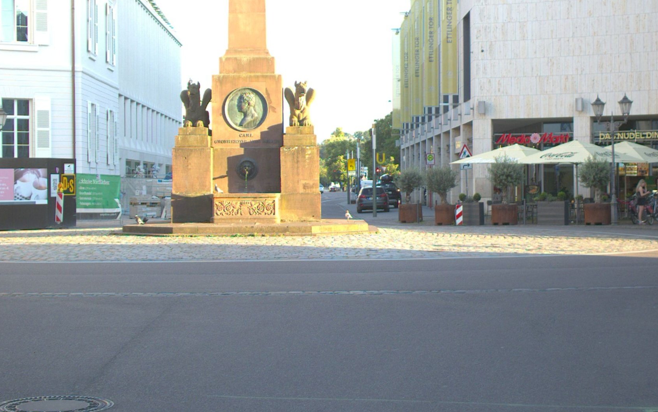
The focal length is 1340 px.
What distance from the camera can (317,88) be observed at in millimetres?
33366

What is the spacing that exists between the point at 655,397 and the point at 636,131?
48.6 meters

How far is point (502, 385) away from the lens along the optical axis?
9.99 metres

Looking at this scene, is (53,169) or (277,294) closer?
(277,294)

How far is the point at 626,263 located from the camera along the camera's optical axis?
23614mm

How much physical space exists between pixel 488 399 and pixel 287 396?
1.39 meters

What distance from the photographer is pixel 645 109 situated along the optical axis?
56.2 metres

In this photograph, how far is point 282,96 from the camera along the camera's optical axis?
109 feet

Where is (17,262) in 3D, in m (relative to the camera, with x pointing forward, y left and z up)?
(23.75, 5.51, -0.99)

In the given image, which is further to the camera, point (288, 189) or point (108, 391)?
point (288, 189)

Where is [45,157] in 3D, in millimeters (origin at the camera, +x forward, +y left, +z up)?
(58630, 12388, 2090)

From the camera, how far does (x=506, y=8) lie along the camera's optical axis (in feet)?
194

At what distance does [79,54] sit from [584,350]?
49431mm

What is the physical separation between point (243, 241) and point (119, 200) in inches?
997

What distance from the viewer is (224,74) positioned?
33011 mm

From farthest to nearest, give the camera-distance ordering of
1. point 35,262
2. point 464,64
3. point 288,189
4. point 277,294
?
point 464,64
point 288,189
point 35,262
point 277,294

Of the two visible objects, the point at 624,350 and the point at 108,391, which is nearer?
the point at 108,391

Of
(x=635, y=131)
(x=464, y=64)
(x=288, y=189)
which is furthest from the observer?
(x=464, y=64)

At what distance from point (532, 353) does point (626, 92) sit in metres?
46.6

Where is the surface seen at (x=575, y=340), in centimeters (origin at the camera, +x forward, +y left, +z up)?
(1286, -236, -128)

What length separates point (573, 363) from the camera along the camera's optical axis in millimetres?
11212

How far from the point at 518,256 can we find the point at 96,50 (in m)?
38.5

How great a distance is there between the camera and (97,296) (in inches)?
676
